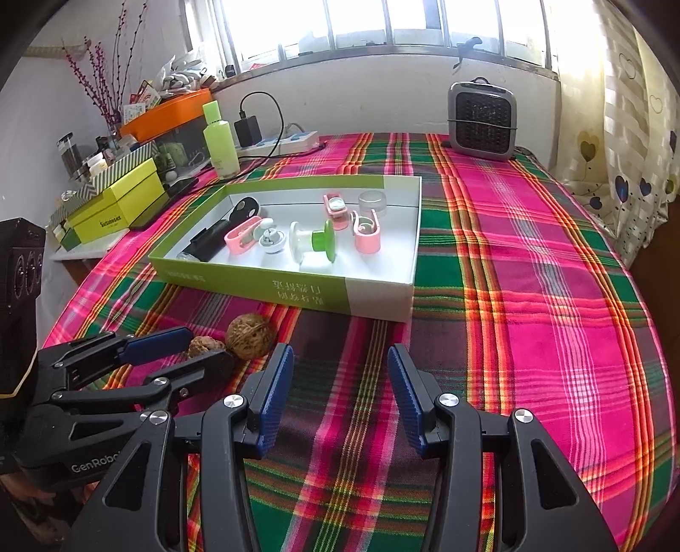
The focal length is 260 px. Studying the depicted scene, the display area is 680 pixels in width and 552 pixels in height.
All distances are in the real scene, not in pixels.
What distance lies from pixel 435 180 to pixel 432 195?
0.153 ft

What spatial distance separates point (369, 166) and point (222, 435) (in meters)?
0.37

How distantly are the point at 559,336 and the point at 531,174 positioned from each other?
1.034 feet

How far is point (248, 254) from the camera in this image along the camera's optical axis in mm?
237

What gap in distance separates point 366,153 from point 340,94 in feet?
0.92

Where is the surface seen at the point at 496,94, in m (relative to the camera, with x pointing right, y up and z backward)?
(0.245, 0.294, -0.266)

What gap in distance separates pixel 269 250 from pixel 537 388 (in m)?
0.23

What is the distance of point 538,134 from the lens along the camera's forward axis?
439mm

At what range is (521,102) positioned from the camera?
40.2 centimetres

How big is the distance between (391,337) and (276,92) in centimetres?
69.4

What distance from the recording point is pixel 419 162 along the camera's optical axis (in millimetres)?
352

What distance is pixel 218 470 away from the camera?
47 mm

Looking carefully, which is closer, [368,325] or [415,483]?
[415,483]

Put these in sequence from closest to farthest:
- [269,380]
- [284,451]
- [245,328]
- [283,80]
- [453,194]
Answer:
[269,380] < [284,451] < [245,328] < [453,194] < [283,80]

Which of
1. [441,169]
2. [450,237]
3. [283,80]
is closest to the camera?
[450,237]

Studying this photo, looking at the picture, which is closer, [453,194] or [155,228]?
[453,194]

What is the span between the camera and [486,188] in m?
0.28

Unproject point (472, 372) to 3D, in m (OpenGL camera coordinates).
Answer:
(0.077, -0.050, -0.130)

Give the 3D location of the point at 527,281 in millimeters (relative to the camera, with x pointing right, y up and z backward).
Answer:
(149, 3, -167)

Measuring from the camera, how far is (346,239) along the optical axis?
231 millimetres

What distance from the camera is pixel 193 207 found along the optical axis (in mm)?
362

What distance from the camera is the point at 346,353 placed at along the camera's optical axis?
0.504ft

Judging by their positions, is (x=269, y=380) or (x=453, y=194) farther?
(x=453, y=194)
